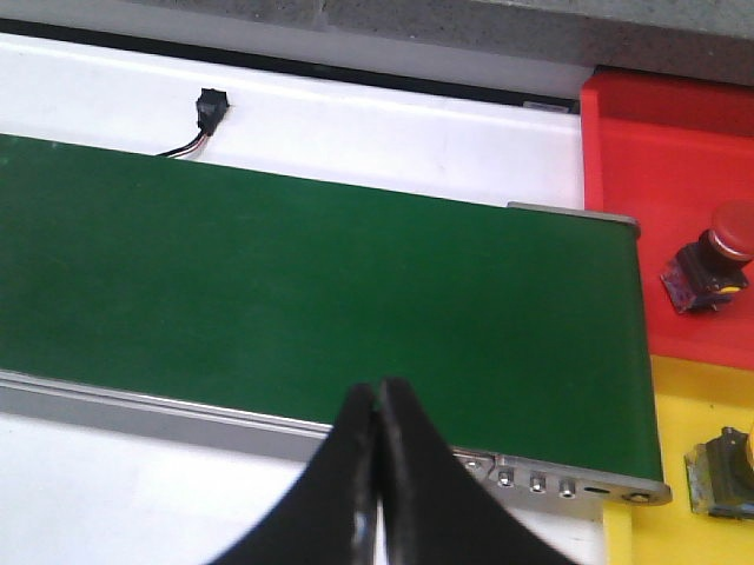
Prompt: How far are the gripper fingertips from the red button at (734, 217) (cm)? Round it.
Response: Roughly 31 cm.

Prompt: How far off is the yellow tray at (702, 397) from whoever took this picture (cm)? Round it.
Response: Roughly 35 cm.

Prompt: Gripper needs to go left or right to reach the yellow tray at (702, 397)?
Response: Right.

